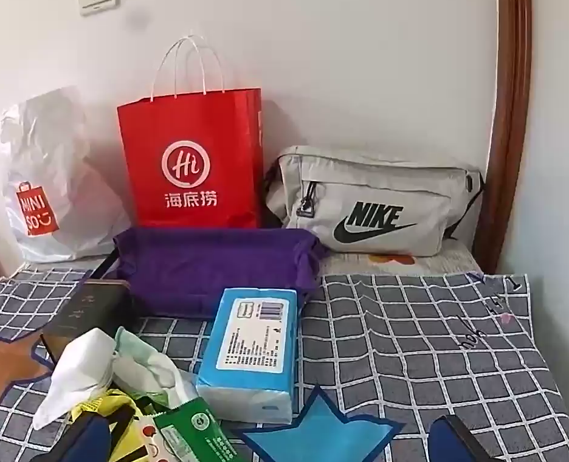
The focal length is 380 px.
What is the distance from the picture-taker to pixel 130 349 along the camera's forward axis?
0.37 meters

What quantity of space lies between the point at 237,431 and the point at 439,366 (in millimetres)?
248

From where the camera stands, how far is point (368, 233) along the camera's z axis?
63.4 cm

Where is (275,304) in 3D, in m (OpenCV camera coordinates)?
(-0.010, 0.085, 0.425)

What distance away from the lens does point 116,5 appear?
60.6 cm

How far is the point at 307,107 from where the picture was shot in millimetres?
705

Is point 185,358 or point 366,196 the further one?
point 366,196

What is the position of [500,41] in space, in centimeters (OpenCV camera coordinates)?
(43.9, -41.9, 61.5)

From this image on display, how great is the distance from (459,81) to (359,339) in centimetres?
56.8

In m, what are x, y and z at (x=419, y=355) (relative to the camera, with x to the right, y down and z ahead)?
(0.166, 0.144, 0.414)

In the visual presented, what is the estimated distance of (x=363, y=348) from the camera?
43.1 cm

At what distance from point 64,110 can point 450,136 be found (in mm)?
727

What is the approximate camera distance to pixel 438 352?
1.374 ft

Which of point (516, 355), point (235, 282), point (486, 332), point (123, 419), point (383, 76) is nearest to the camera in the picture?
point (123, 419)

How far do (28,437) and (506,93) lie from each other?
0.95 m

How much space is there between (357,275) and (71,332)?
42.3 centimetres

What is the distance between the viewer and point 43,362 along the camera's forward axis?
1.320 ft

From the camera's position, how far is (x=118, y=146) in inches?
28.67

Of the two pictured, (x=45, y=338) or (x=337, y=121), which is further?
(x=337, y=121)

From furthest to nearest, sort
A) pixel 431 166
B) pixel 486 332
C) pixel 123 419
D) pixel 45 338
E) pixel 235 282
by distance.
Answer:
1. pixel 431 166
2. pixel 235 282
3. pixel 486 332
4. pixel 45 338
5. pixel 123 419

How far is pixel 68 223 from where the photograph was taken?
590 millimetres

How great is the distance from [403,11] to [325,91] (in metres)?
0.24
